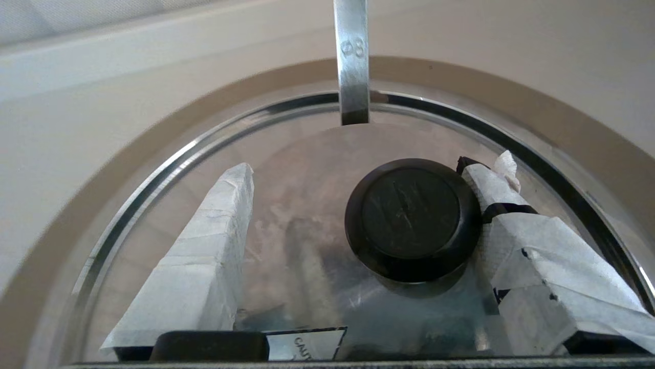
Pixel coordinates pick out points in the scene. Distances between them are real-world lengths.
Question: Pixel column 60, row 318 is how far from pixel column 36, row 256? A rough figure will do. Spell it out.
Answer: Four centimetres

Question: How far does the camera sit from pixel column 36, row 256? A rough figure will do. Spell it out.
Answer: Sixteen centimetres

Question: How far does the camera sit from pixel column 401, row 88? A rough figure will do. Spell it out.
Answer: Nineteen centimetres

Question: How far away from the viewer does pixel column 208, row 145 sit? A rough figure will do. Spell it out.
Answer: Eighteen centimetres

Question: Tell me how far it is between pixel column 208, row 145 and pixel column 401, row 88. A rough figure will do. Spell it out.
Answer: Eleven centimetres

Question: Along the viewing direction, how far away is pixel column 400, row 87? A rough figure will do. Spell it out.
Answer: Nineteen centimetres

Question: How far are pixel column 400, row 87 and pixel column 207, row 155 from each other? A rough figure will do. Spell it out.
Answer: Twelve centimetres

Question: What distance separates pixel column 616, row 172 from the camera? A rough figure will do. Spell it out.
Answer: Sixteen centimetres

